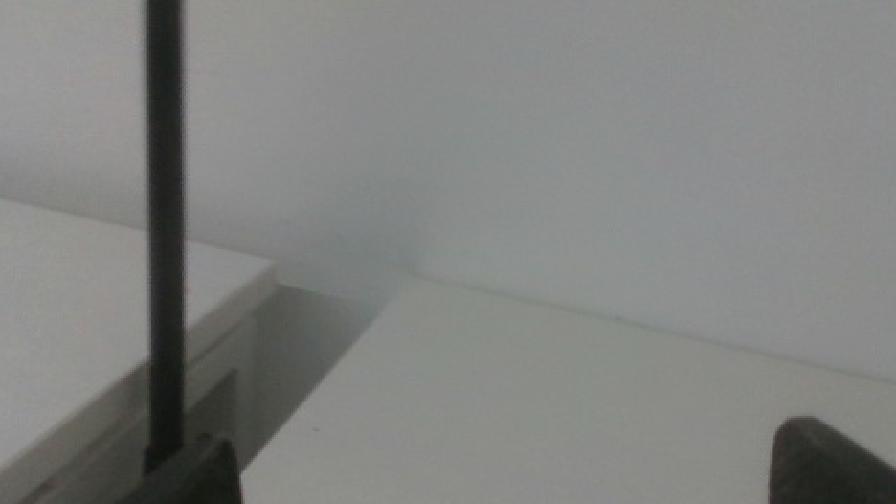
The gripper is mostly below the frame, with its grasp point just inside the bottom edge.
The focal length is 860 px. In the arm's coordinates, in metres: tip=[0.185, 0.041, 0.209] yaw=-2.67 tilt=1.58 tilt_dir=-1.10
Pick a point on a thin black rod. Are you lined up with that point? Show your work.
Thin black rod: at (163, 194)
Going straight down, the gripper lands: below the image
Error right in the image ≈ -0.164 m
Error up in the image ≈ 0.345 m
Image right, in the arm's axes = (cos(yaw), sin(yaw)) = (cos(-2.67), sin(-2.67)) = (-0.891, -0.454)
Image up, in the arm's axes = (-sin(yaw), cos(yaw)) = (0.454, -0.891)
Move = error right × image right + error up × image up = -0.164 × (-0.891, -0.454) + 0.345 × (0.454, -0.891) = (0.303, -0.233) m
Goal = tip + move = (0.185, 0.041) + (0.303, -0.233) = (0.488, -0.192) m
Length of the move = √(0.303² + (-0.233)²) = 0.382 m
Lined up (within 0.02 m)? 0.382 ≥ 0.02, so no
